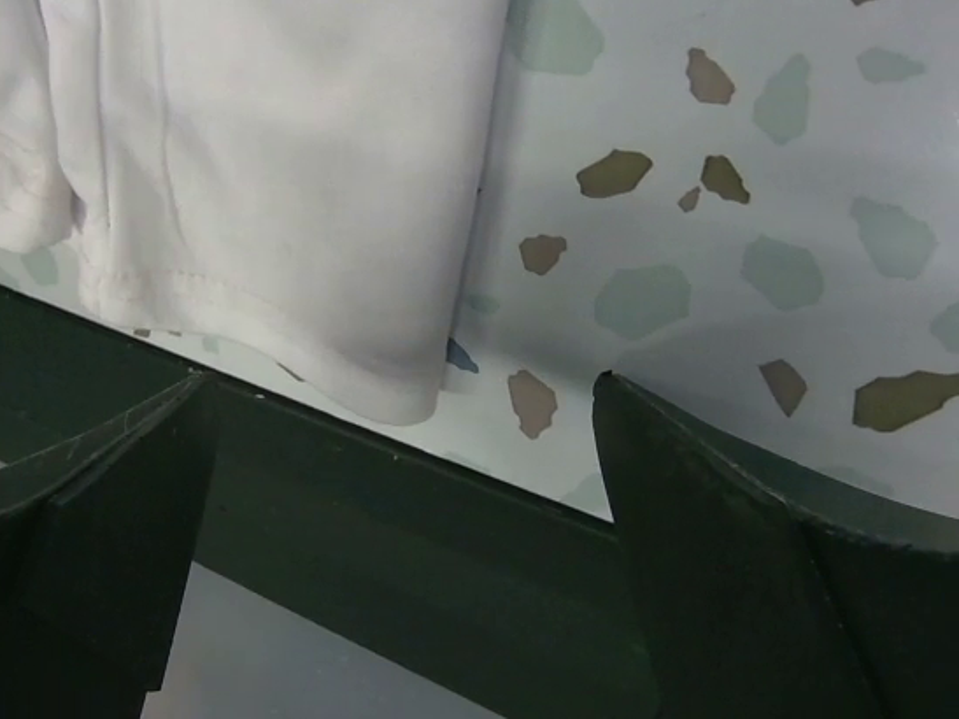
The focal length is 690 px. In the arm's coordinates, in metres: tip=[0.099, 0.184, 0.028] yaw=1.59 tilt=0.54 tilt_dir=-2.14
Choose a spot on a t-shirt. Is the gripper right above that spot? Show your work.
T-shirt: pixel (213, 79)
Going straight down, the gripper lands at: (448, 336)
Gap right in the image ≈ -0.058 m
Gap up in the image ≈ 0.055 m
Image right, in the arm's axes = (cos(yaw), sin(yaw)) = (cos(1.59), sin(1.59)) = (-0.019, 1.000)
Image up, in the arm's axes = (-sin(yaw), cos(yaw)) = (-1.000, -0.019)
Move = gap right × image right + gap up × image up = -0.058 × (-0.019, 1.000) + 0.055 × (-1.000, -0.019) = (-0.054, -0.059) m
Goal = tip + move = (0.099, 0.184) + (-0.054, -0.059) = (0.045, 0.125) m
Distance to move = √((-0.054)² + (-0.059)²) = 0.080 m
Lined up (within 0.02 m)? 0.080 ≥ 0.02, so no
